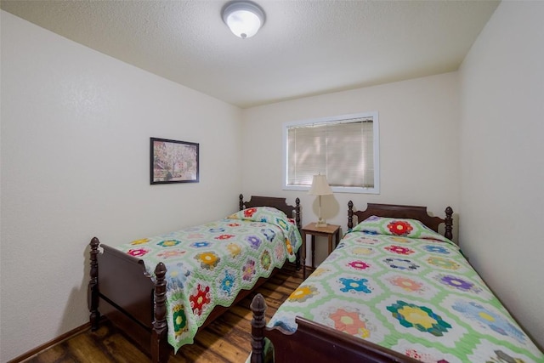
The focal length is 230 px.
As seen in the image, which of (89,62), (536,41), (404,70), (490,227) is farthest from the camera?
(404,70)

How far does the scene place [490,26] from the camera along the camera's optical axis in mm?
1629

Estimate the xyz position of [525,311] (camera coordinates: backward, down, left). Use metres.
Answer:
(-1.20, 0.69, -1.34)

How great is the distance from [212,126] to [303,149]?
136cm

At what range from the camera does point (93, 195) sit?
205 cm

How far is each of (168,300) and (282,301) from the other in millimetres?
1303

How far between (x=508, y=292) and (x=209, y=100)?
3.50 metres

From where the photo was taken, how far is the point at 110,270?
1.81 meters

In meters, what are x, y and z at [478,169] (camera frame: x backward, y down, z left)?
(-1.88, -0.10, -1.72)

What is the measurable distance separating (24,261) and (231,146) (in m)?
2.59

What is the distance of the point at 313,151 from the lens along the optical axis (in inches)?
129

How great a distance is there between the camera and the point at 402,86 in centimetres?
270

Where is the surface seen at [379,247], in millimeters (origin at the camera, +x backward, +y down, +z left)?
(-2018, 592, -961)

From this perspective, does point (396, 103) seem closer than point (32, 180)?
No

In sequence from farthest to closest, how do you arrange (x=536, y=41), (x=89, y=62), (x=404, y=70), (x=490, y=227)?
(x=404, y=70) → (x=89, y=62) → (x=490, y=227) → (x=536, y=41)

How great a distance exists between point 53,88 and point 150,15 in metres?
1.02

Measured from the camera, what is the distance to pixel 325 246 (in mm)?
3166

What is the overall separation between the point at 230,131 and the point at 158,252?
88.0 inches

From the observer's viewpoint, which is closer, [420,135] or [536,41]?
[536,41]

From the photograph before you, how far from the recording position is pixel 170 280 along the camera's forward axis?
1.58m

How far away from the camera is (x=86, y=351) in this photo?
1.73 m

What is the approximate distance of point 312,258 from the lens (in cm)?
316

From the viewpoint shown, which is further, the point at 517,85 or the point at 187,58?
the point at 187,58
